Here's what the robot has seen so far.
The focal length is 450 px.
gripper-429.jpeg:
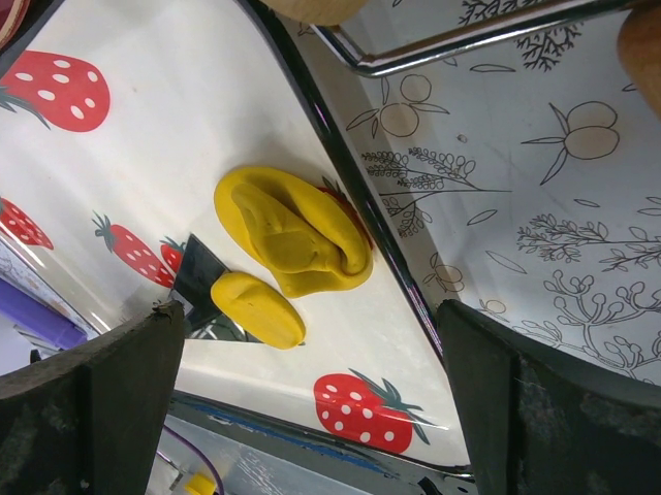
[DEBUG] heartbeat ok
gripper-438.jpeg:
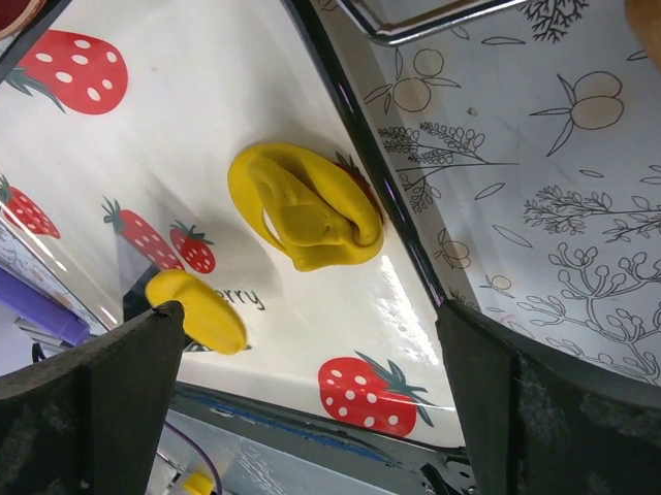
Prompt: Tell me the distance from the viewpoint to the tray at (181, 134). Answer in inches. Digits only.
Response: 7.4

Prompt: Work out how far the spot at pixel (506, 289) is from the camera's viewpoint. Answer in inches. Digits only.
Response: 6.5

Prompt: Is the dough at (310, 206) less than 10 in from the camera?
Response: Yes

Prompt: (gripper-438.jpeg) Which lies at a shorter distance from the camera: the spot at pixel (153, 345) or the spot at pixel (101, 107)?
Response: spot at pixel (153, 345)

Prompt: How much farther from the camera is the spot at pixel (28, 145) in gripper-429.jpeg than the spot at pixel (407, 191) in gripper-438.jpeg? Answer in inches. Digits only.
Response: 3.2

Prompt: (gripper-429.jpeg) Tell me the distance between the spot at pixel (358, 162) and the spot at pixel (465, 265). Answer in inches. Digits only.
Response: 2.0

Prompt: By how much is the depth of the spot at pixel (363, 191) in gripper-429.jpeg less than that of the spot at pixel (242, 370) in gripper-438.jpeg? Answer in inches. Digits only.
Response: 8.0

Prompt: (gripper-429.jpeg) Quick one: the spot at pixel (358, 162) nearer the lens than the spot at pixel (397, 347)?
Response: Yes

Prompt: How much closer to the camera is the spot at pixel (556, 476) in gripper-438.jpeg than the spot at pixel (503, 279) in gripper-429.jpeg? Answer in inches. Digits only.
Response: 2.8

